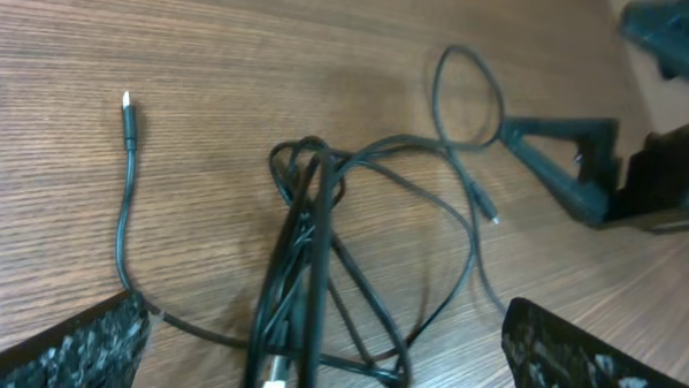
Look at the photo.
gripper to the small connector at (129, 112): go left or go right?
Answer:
left
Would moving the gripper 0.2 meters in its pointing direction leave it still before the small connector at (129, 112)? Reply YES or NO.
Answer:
NO.
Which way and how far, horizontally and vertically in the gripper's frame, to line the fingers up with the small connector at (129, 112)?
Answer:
Left 0.096 meters and up 0.024 meters.
